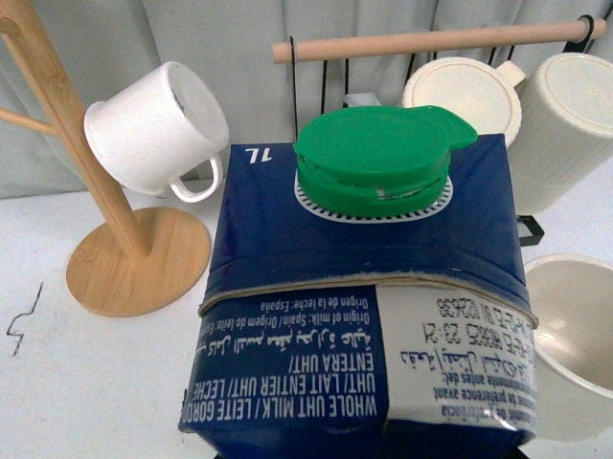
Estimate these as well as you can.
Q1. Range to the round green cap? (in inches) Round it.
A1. 3

